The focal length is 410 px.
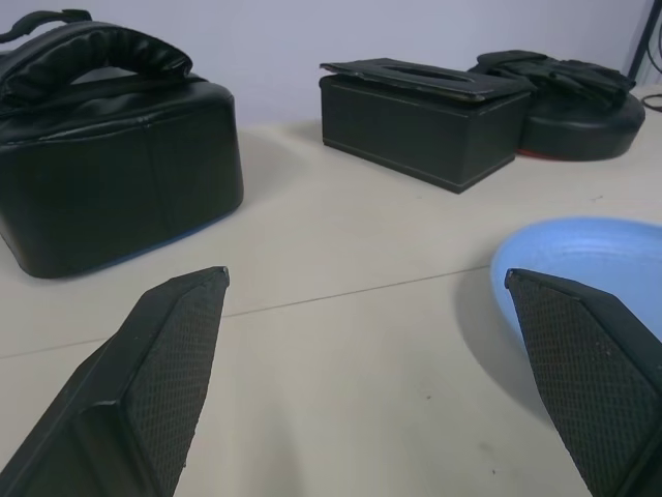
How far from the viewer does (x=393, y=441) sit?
188mm

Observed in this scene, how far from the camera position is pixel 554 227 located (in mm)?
299

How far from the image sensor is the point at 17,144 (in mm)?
258

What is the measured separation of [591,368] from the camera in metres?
0.070

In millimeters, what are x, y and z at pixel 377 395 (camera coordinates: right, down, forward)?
(24, 74, 209)

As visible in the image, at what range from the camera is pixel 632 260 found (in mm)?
290

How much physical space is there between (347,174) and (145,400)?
1.323 feet

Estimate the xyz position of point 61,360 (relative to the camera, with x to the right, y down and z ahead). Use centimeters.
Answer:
(-15.7, 6.5, 23.7)

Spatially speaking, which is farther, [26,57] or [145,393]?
[26,57]

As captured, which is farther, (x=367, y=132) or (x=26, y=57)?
(x=367, y=132)

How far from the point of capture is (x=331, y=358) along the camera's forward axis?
9.08 inches

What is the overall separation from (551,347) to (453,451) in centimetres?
12.1

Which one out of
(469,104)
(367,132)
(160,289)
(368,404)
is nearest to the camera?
(160,289)

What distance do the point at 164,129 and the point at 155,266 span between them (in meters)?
0.105

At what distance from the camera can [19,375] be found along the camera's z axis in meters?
0.229

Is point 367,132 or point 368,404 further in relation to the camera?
point 367,132

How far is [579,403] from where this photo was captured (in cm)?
7.3

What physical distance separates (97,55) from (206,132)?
9.7cm

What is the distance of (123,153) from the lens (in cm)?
29.8

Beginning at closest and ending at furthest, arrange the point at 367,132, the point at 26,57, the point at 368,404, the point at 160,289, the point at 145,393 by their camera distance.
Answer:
the point at 145,393 → the point at 160,289 → the point at 368,404 → the point at 26,57 → the point at 367,132

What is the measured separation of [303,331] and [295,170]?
0.836 feet

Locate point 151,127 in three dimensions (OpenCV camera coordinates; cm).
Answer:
(-13.3, -9.1, 30.4)

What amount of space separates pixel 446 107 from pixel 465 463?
12.16 inches
